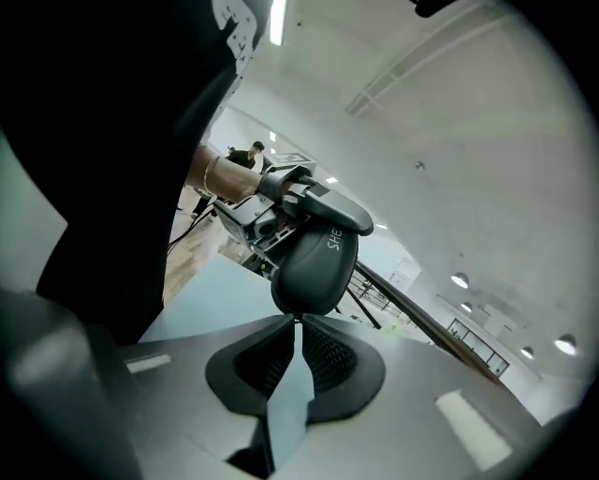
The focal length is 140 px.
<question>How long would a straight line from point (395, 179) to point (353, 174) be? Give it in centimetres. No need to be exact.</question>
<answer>Roughly 100 centimetres.</answer>
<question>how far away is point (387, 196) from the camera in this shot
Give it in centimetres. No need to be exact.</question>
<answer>The camera is 302 centimetres from point (387, 196).</answer>
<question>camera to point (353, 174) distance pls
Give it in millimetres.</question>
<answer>Approximately 2954 millimetres.</answer>
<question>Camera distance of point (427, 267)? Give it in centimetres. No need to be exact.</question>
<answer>Roughly 391 centimetres.</answer>
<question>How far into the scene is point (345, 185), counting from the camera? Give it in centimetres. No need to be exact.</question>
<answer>About 318 centimetres from the camera.</answer>
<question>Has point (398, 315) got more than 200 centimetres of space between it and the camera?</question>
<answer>yes</answer>
